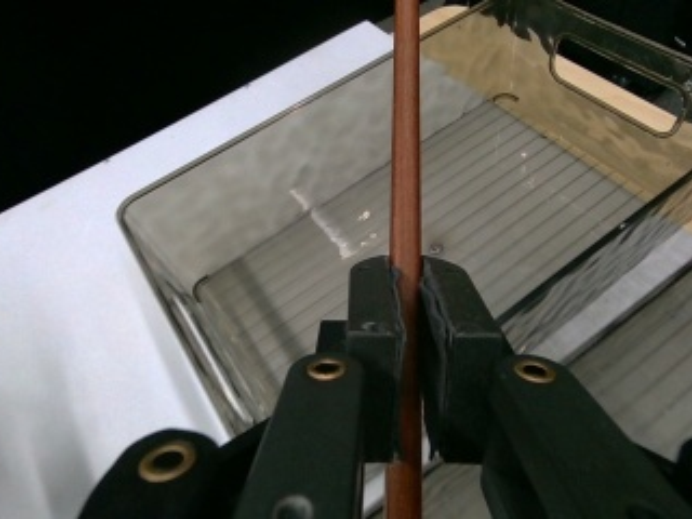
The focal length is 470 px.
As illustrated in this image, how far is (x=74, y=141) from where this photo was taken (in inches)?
15.92

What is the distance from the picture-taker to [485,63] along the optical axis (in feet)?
1.003

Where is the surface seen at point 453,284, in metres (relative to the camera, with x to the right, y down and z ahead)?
(0.020, 0.005, 0.088)

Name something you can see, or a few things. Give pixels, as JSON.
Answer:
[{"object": "brown stick", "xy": [407, 163]}]

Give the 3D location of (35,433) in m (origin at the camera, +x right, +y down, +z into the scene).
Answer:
(-0.164, 0.092, 0.251)

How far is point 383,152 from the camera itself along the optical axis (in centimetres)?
30.4

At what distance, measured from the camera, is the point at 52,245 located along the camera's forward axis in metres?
0.325

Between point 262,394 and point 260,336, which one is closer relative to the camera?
point 262,394

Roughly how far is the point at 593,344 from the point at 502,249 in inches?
4.32

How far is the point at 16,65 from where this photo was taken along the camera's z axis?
36.5 cm

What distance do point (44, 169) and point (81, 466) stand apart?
271 millimetres

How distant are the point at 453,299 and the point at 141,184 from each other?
1.036 feet

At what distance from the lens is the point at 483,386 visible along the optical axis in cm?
7.3

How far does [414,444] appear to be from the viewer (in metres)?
0.083

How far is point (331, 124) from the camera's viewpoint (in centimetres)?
26.6

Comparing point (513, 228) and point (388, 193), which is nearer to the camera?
point (513, 228)

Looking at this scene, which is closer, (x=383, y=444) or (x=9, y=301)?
(x=383, y=444)

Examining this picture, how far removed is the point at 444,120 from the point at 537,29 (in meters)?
0.076
